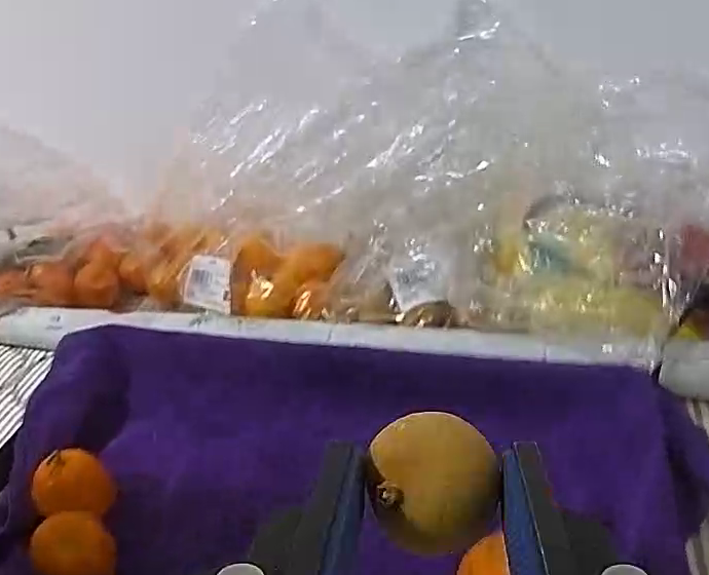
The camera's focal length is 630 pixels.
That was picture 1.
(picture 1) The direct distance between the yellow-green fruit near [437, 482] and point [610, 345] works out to 0.218 meters.
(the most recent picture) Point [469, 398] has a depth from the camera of 0.320 meters.
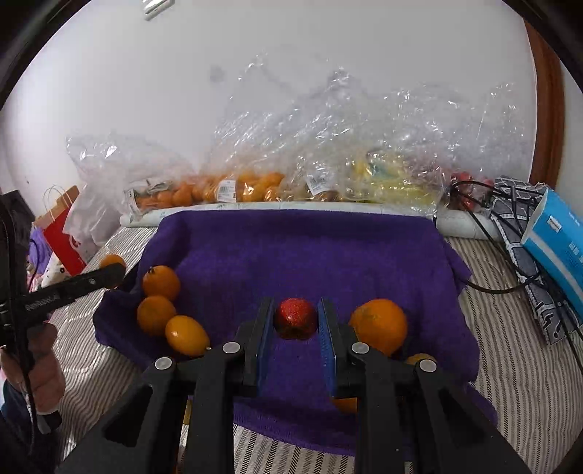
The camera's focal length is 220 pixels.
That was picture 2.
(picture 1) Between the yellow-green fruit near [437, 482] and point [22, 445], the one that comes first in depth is the yellow-green fruit near [437, 482].
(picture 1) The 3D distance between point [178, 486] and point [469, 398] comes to 0.160 meters.
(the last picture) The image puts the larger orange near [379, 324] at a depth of 0.130 meters.
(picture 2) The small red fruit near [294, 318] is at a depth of 0.108 meters.
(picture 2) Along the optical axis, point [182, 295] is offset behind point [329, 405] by 0.099 meters.
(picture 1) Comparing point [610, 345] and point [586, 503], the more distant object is point [610, 345].
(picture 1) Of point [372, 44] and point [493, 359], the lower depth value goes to point [493, 359].
